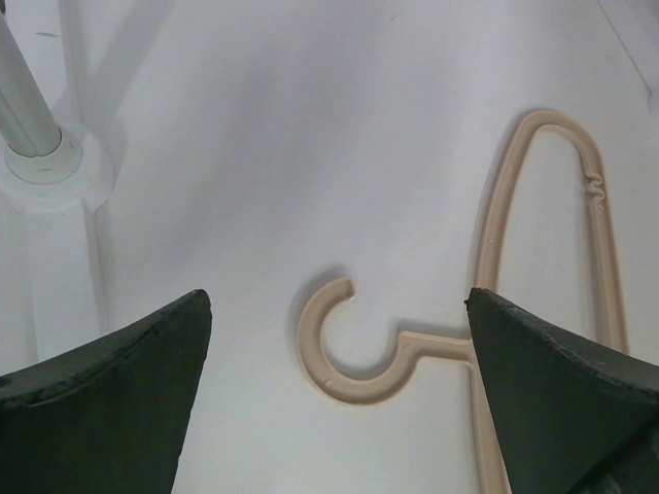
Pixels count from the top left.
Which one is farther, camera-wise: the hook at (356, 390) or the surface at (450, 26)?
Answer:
surface at (450, 26)
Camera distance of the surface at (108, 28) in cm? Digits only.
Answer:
31.0
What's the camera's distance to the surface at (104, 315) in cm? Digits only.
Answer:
24.4
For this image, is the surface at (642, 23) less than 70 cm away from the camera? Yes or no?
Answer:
Yes
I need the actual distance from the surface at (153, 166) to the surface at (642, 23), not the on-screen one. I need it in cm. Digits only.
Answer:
47.1
